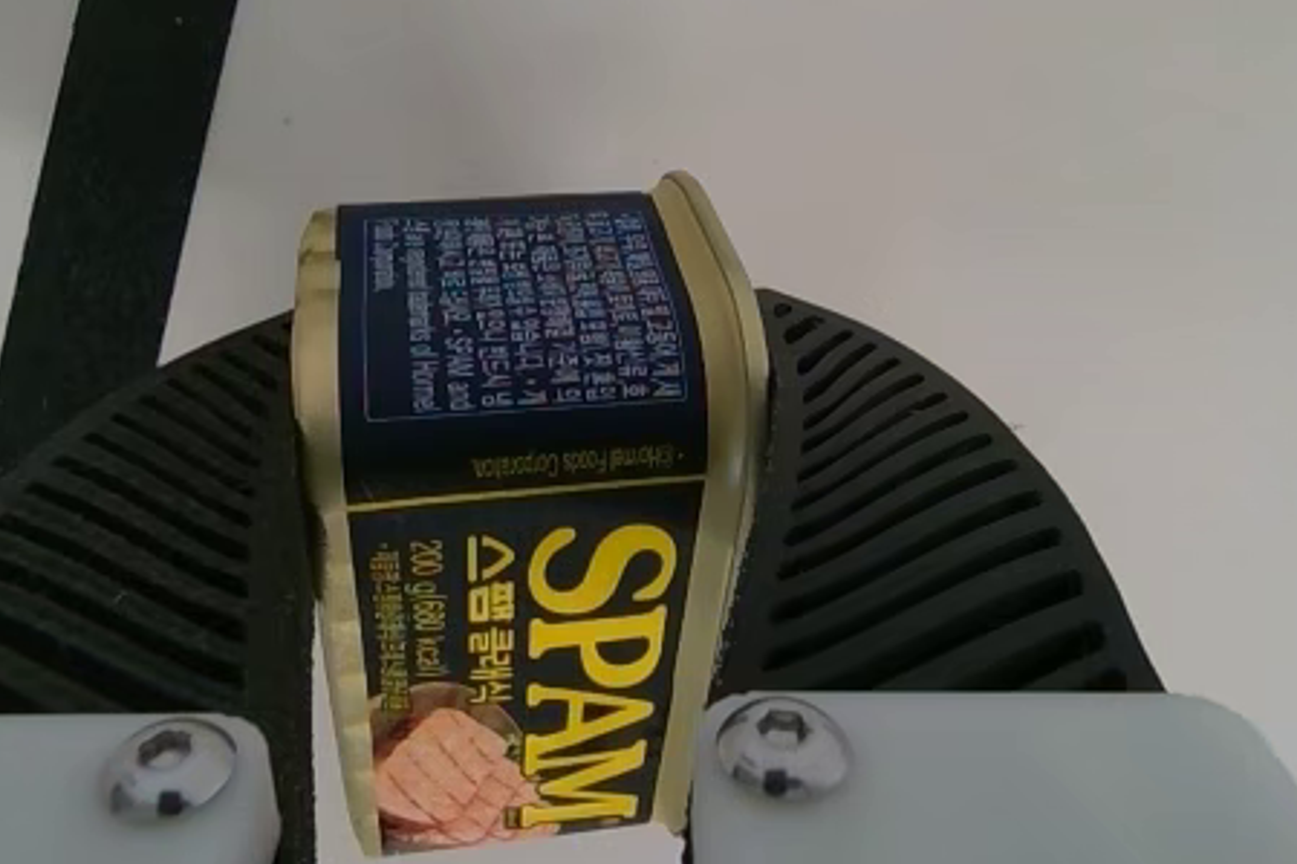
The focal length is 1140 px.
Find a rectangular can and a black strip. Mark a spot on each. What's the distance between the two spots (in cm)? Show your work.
Rectangular can: pixel (521, 486), depth ≈ 10.7 cm
Black strip: pixel (171, 53), depth ≈ 19.0 cm
Difference across the image ≈ 9.1 cm
Depth difference = 19.0 - 10.7 = 8.3 cm
Total distance = √(difference across the image² + depth difference²) = √(9.1² + 8.3²) = 12.3 cm
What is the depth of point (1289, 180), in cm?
27.2
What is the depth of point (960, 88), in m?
0.239
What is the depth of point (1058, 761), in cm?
6.4
